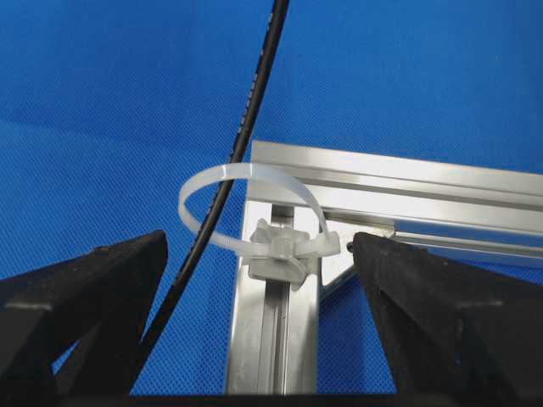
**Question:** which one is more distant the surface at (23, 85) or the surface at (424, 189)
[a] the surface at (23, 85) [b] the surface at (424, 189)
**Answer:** a

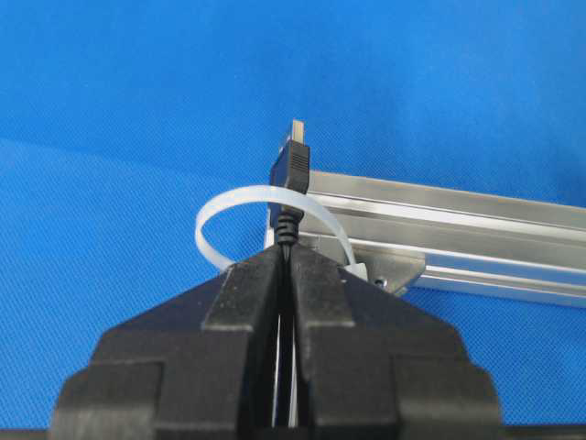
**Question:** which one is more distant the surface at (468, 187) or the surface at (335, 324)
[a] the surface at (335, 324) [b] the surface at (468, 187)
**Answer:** b

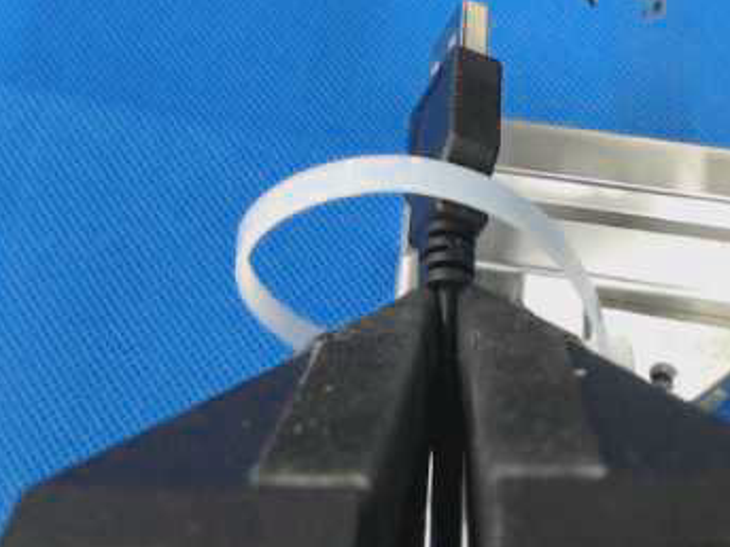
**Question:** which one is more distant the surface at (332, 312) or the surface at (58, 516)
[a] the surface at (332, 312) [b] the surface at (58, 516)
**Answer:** a

